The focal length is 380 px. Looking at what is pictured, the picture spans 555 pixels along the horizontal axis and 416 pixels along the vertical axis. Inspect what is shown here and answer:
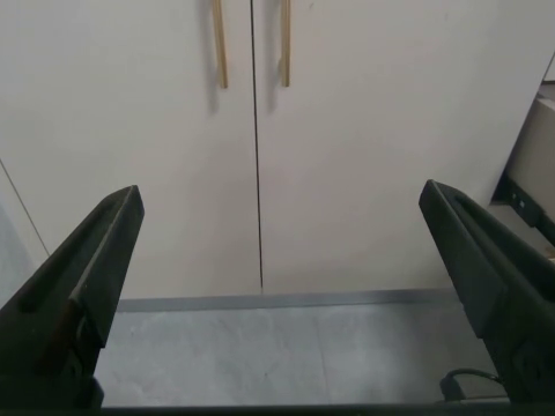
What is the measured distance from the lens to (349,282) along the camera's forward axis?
79.4 centimetres

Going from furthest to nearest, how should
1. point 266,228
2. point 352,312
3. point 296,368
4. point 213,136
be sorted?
point 352,312 > point 296,368 > point 266,228 > point 213,136

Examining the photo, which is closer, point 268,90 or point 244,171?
point 268,90

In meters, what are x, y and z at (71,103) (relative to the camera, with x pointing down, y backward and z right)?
(-0.150, -0.521, -0.296)

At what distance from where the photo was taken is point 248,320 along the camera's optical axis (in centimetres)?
86.0

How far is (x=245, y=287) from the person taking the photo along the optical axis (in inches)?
30.94

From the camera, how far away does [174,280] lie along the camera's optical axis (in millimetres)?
757

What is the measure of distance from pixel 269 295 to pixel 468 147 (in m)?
0.470

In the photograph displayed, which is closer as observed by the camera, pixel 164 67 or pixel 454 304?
pixel 164 67

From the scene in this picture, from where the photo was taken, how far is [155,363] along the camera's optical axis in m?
0.779

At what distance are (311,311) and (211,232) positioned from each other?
13.52 inches

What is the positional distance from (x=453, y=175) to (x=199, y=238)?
0.455 m

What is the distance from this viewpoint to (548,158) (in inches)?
22.23

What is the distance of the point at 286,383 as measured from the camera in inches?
29.84

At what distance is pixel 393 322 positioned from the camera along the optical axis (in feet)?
2.851

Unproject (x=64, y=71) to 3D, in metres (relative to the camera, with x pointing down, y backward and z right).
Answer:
(-0.186, -0.493, -0.290)

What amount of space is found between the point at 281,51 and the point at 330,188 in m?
0.247
